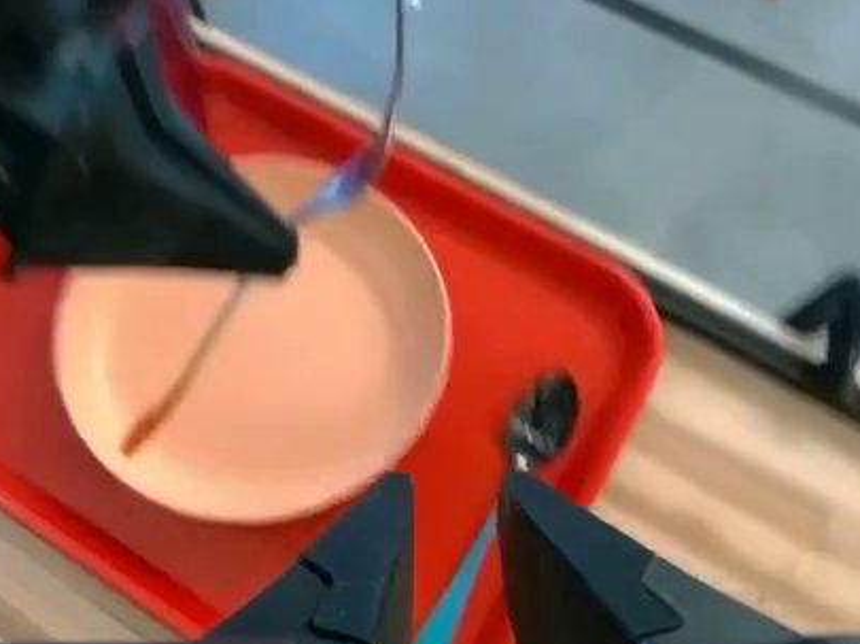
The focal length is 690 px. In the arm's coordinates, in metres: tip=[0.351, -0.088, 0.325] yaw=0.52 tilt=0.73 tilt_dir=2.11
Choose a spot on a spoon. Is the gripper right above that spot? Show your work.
Spoon: pixel (542, 419)
Spot straight below the gripper: (424, 612)
Offset right in the image ~ 0.078 m
Offset up in the image ~ 0.116 m
Image right, in the arm's axes = (cos(yaw), sin(yaw)) = (cos(0.52), sin(0.52)) = (0.868, 0.497)
Image up, in the arm's axes = (-sin(yaw), cos(yaw)) = (-0.497, 0.868)
Move = offset right * image right + offset up * image up = 0.078 * (0.868, 0.497) + 0.116 * (-0.497, 0.868) = (0.010, 0.139) m
New position = tip + move = (0.351, -0.088) + (0.010, 0.139) = (0.361, 0.051) m
Distance to move = sqrt(0.010**2 + 0.139**2) = 0.139 m
Lined up (within 0.02 m)? 0.139 >= 0.02, so no
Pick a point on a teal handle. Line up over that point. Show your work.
Teal handle: pixel (438, 632)
Spot straight below the gripper: (424, 612)
Offset right in the image ~ 0.008 m
Offset up in the image ~ -0.012 m
Image right, in the arm's axes = (cos(yaw), sin(yaw)) = (cos(0.52), sin(0.52)) = (0.868, 0.497)
Image up, in the arm's axes = (-sin(yaw), cos(yaw)) = (-0.497, 0.868)
Move = offset right * image right + offset up * image up = 0.008 * (0.868, 0.497) + (-0.012) * (-0.497, 0.868) = (0.013, -0.006) m
New position = tip + move = (0.351, -0.088) + (0.013, -0.006) = (0.364, -0.094) m
Distance to move = sqrt(0.013**2 + (-0.006)**2) = 0.014 m
Lined up already (within 0.02 m)? 0.014 < 0.02, so yes
